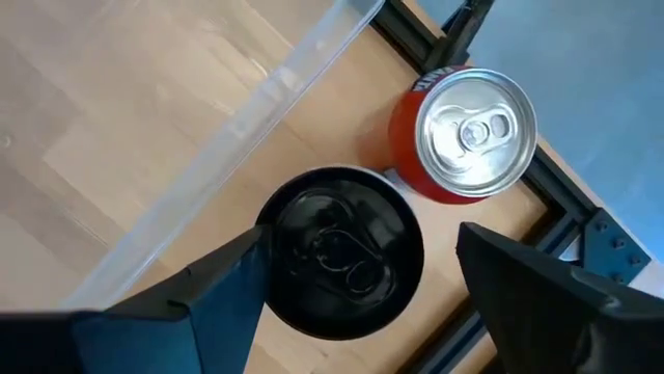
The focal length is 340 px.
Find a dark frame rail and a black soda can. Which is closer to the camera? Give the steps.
Dark frame rail: pixel (560, 219), depth ≈ 26.0 cm
Black soda can: pixel (340, 252), depth ≈ 11.0 cm
Compare the depths: 11.0 < 26.0
Answer: black soda can
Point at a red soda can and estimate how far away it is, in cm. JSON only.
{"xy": [472, 130], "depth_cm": 13.9}
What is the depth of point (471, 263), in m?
0.098
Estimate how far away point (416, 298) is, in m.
0.269
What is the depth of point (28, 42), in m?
0.235
